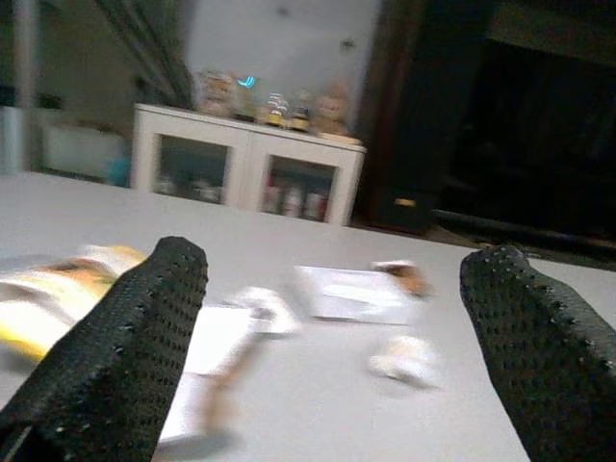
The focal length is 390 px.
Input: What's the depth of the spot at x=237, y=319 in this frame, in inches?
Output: 14.3in
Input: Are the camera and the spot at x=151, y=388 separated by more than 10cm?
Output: No
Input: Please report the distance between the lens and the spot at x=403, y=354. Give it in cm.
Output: 41.7cm
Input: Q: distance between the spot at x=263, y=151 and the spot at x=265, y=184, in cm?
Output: 10.4cm
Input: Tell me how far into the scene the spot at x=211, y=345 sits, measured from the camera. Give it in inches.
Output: 13.4in
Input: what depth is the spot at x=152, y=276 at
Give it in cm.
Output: 7.6cm
